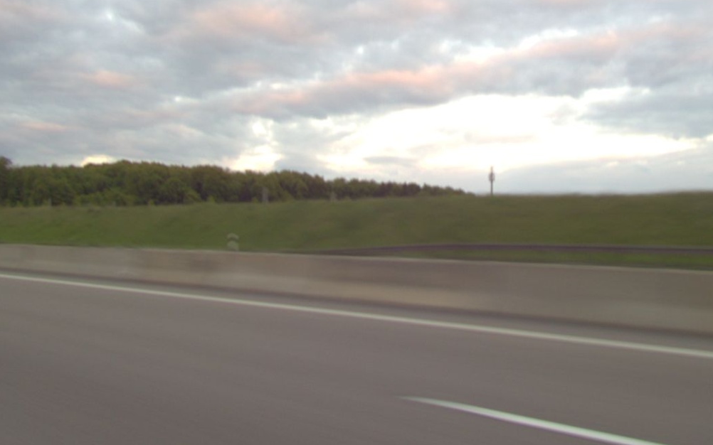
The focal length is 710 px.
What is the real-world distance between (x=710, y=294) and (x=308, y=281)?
7580 millimetres

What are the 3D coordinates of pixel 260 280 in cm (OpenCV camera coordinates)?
(-201, 119, 1517)

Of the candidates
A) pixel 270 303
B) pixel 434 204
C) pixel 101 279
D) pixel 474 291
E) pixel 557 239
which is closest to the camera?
pixel 474 291

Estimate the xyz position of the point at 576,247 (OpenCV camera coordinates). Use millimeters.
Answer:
(9183, 1022, 29233)

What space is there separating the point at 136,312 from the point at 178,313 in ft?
2.60

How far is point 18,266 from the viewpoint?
77.7 feet

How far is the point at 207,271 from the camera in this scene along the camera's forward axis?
54.1 ft

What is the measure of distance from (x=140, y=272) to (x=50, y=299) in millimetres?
3428

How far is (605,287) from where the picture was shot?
391 inches

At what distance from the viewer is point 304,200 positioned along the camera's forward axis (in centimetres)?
5342

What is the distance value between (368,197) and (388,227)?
5.94 metres

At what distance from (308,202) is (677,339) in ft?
146

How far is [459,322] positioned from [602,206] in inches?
1084

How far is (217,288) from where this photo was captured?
52.2 feet

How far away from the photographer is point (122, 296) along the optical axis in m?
15.6

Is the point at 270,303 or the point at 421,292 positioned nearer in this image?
the point at 421,292

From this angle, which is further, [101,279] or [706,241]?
[706,241]

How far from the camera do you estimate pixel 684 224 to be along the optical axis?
31513 mm

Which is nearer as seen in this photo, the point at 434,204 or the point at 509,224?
the point at 509,224

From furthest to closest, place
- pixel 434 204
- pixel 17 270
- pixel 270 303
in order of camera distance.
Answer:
pixel 434 204, pixel 17 270, pixel 270 303

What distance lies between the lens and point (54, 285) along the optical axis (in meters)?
18.7

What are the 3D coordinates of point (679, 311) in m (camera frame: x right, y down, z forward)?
(4.26, 1.13, 9.21)

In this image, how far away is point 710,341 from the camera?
862 centimetres
